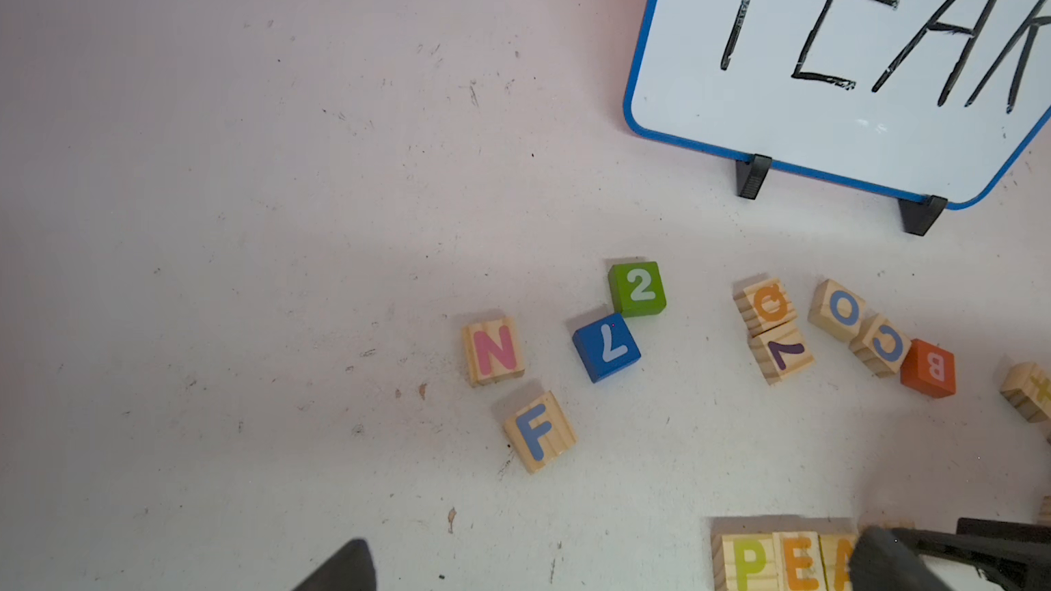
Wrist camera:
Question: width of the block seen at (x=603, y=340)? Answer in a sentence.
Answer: I'd put it at 32 mm.

